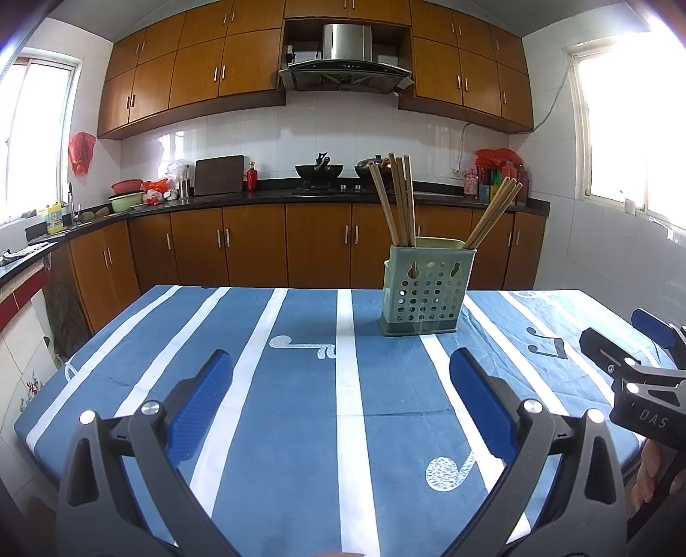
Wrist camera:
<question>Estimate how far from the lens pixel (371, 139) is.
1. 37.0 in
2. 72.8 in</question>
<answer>2</answer>
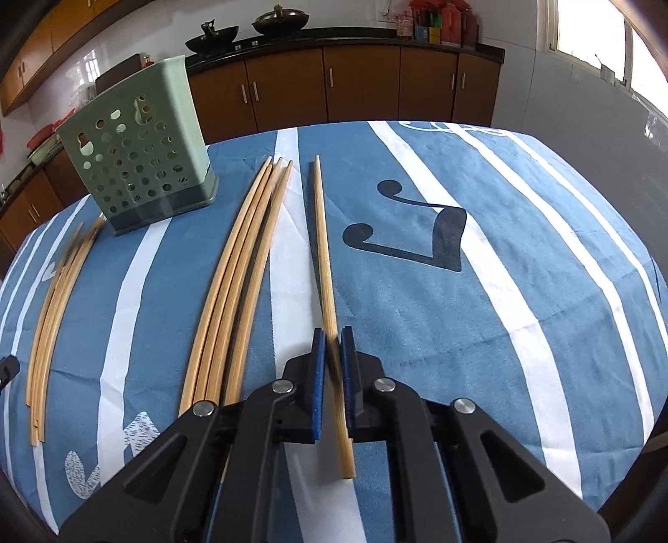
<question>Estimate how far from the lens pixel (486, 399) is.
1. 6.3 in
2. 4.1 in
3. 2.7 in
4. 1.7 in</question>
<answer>2</answer>
